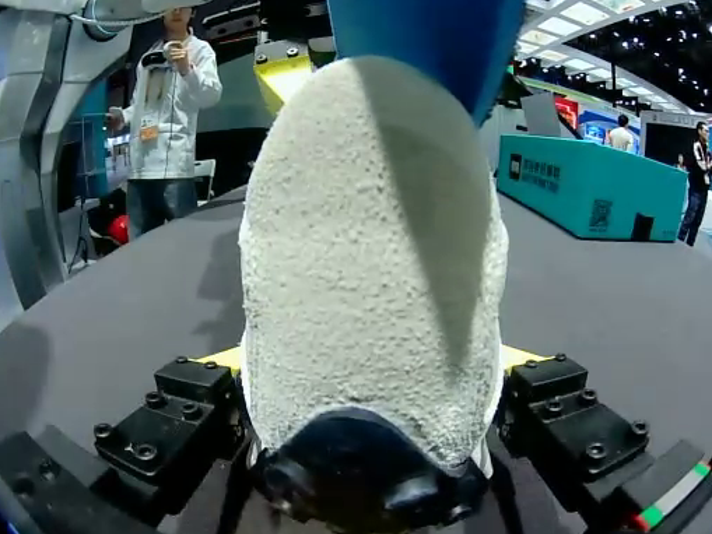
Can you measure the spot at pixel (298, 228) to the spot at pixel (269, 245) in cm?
0.8 centimetres.

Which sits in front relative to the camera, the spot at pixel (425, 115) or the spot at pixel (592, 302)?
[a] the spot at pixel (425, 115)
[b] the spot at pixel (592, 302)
[a] the spot at pixel (425, 115)

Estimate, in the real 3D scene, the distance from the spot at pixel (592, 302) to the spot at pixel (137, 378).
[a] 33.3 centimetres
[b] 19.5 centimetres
[a] 33.3 centimetres

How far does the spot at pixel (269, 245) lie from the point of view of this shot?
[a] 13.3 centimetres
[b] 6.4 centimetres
[b] 6.4 centimetres

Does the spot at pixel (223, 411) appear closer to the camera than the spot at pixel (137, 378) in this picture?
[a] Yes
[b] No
[a] Yes

